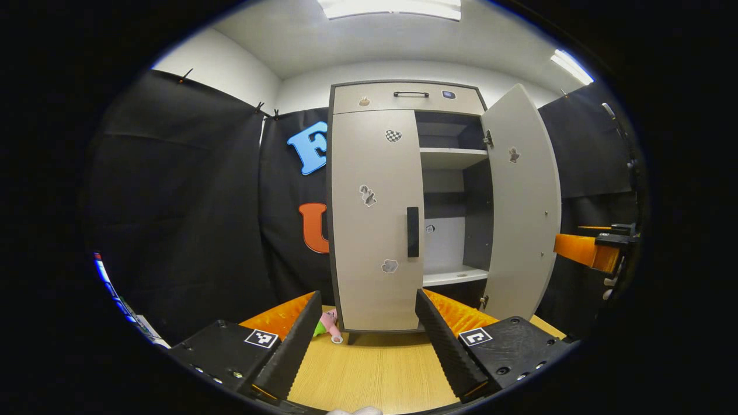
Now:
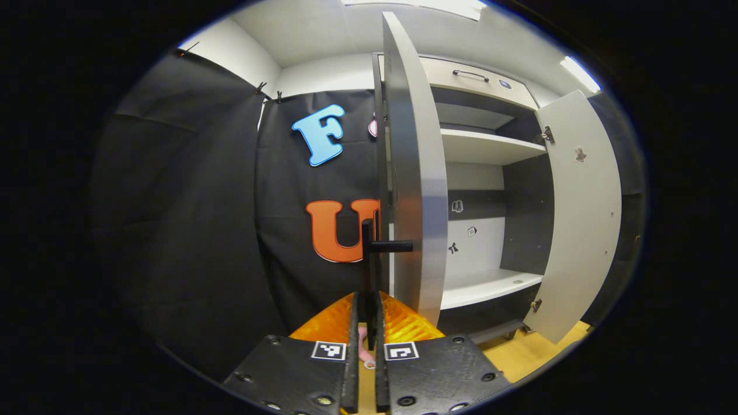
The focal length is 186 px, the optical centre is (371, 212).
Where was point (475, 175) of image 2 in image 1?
[431, 181]
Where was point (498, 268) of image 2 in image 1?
[461, 263]
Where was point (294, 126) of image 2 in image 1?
[289, 141]
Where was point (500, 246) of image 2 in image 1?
[461, 242]
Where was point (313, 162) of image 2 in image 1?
[304, 172]
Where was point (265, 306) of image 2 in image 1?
[265, 290]
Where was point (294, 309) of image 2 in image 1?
[287, 291]
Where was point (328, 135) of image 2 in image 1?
[316, 149]
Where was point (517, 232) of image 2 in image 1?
[473, 230]
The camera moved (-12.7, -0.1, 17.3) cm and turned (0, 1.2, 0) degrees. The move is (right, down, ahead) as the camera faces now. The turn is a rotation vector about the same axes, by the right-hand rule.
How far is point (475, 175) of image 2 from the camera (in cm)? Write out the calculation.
Same point in image 1: (431, 181)
Lens distortion: too large to triangulate
Depth ~ 56.6 cm
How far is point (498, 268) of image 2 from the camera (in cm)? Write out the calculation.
Same point in image 1: (461, 263)
Lens distortion: too large to triangulate
Depth ~ 57.8 cm
